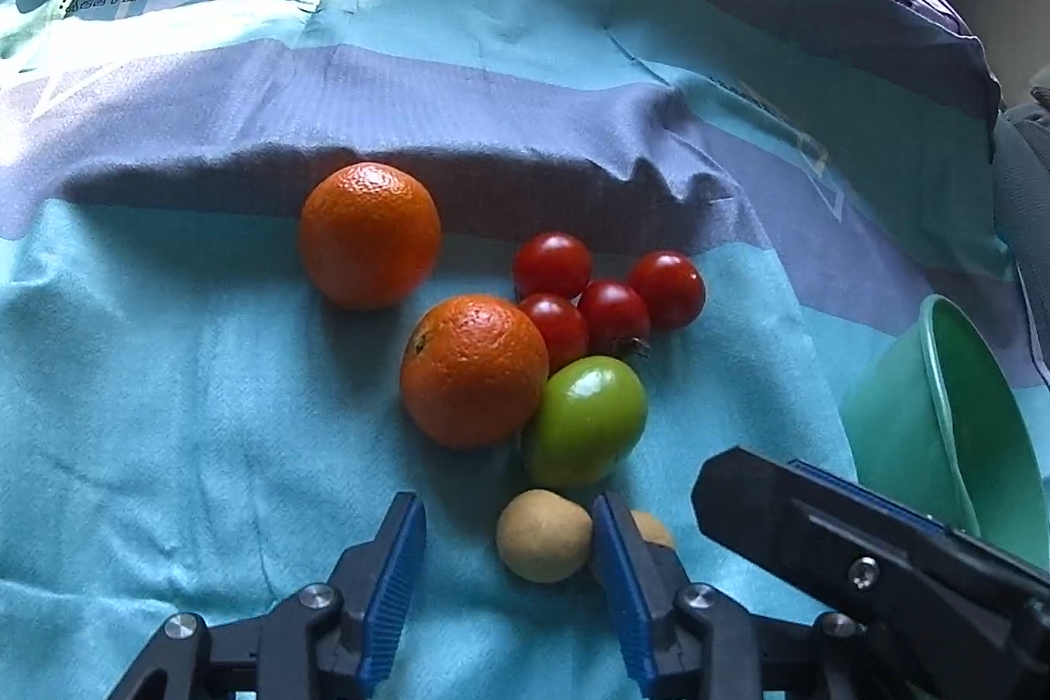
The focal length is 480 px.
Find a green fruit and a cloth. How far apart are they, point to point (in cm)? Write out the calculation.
Green fruit: pixel (590, 416), depth ≈ 12.8 cm
Cloth: pixel (137, 423), depth ≈ 10.8 cm
Difference across the image ≈ 13.2 cm
Depth difference = 12.8 − 10.8 = 2.0 cm
Straight-line distance = √(difference across the image² + depth difference²) = √(13.2² + 2.0²) = 13.4 cm
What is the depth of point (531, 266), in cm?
15.8
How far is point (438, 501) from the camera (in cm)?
13.1
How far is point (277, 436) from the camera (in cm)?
12.3
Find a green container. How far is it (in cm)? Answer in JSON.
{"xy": [917, 409], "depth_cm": 12.1}
